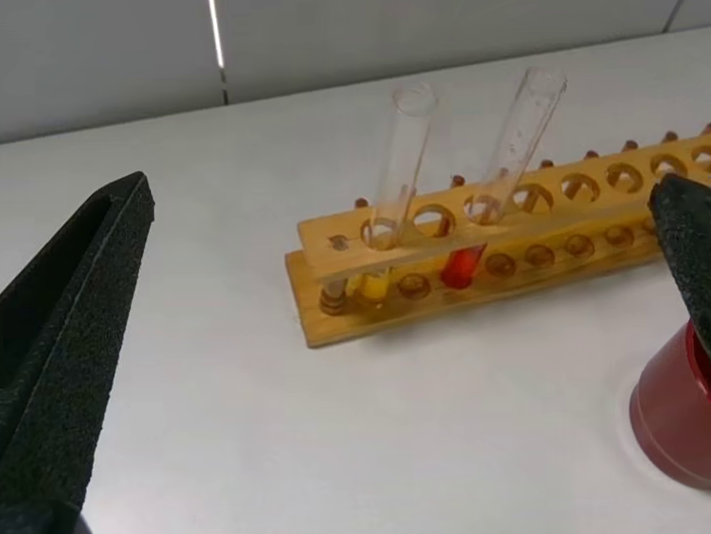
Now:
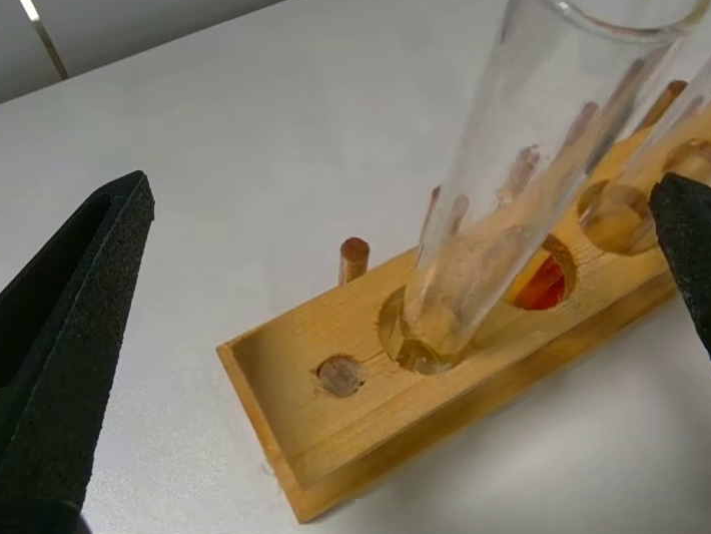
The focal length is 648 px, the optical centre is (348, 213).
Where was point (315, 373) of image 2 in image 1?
[330, 239]
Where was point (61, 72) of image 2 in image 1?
[225, 100]
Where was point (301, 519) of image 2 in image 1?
[309, 344]
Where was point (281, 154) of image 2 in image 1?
[342, 168]
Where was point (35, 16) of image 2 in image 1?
[222, 65]
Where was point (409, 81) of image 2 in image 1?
[427, 141]
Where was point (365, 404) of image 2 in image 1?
[348, 254]
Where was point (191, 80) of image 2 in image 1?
[300, 117]
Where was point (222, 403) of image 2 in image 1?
[282, 285]
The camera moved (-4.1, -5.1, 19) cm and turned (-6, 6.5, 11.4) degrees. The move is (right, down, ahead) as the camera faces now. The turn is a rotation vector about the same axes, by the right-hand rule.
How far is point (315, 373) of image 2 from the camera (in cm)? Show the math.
Same point in image 1: (330, 239)
Lens distortion: small
Without the rotation = (330, 239) rotated by (6, -6.5, -11.4) degrees = (255, 182)
Shift in y = 182 - 373 = -191 px
Pixels from centre = 182 - 213 = -31 px
Depth = (focal length · move down - pixels from centre · move ahead) / shift = (648 · (-5.1) - (-31) · 19) / (-191) = (-3304.8 - (-589)) / (-191) = -2715.8 / (-191) = 14.2 cm
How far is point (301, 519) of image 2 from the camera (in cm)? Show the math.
Same point in image 1: (309, 344)
Lens distortion: small
Without the rotation = (309, 344) rotated by (6, -6.5, -11.4) degrees = (256, 288)
Shift in y = 288 - 519 = -231 px
Pixels from centre = 288 - 213 = 75 px
Depth = (focal length · move down - pixels from centre · move ahead) / shift = (648 · (-5.1) - 75 · 19) / (-231) = (-3304.8 - 1425) / (-231) = -4729.8 / (-231) = 20.5 cm
